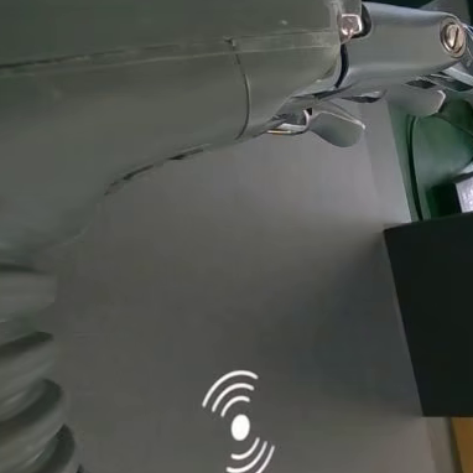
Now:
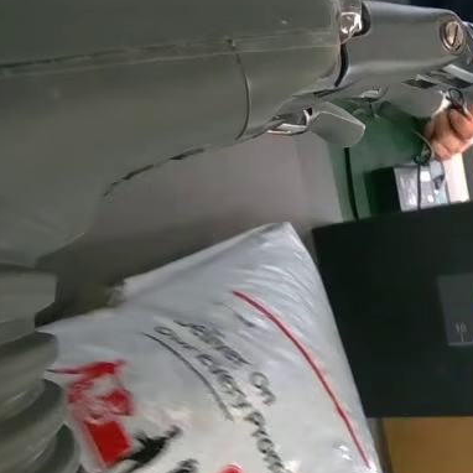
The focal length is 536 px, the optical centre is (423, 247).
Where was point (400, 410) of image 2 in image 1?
[472, 410]
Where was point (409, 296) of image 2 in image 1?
out of view
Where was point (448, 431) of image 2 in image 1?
out of view
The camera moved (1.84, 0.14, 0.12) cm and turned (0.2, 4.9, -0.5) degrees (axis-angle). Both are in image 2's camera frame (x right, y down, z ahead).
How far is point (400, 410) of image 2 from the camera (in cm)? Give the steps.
Same point in image 1: (472, 410)
Lens distortion: small
Corrected for the turn = (472, 410) rotated by (-0.2, -4.9, 0.5) degrees = (425, 412)
Disparity in x = 425 - 400 = 25 px
Pixels from centre = 425 - 423 = 2 px
Depth = (focal length · move right - pixels from centre · move ahead) / disparity = (536 · 1.84 - 2 · 0.12) / 25 = (986.24 - 0.24) / 25 = 986 / 25 = 39.4 cm
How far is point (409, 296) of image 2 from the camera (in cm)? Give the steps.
Same point in image 1: out of view, so can't triangulate
Depth by eye ≈ 37.6 cm
